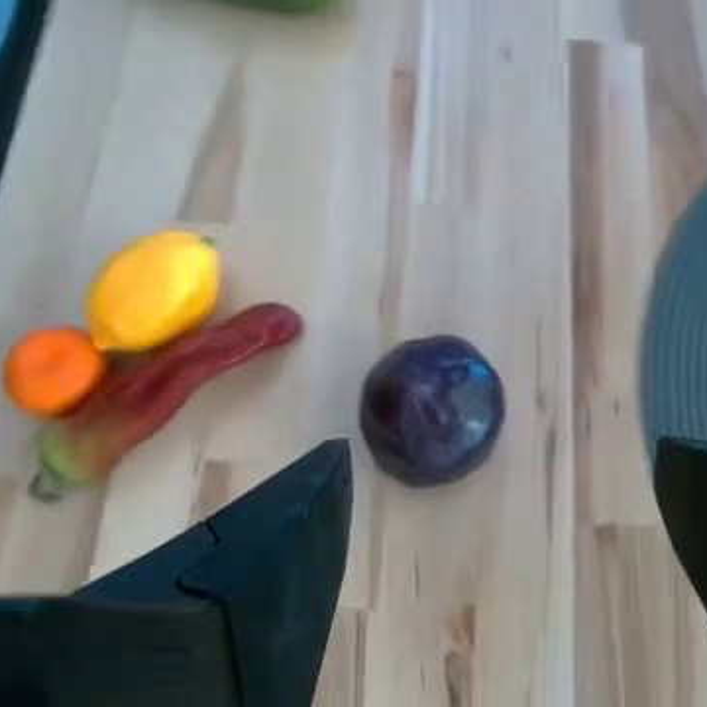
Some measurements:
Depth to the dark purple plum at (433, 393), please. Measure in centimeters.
Approximately 25.8 centimeters
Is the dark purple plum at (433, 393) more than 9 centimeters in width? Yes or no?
No
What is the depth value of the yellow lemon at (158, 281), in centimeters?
Approximately 28.3 centimeters
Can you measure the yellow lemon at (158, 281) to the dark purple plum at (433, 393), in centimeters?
Approximately 13.5 centimeters
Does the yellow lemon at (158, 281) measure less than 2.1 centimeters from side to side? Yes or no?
No
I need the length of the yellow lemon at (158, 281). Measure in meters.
Approximately 0.064 meters
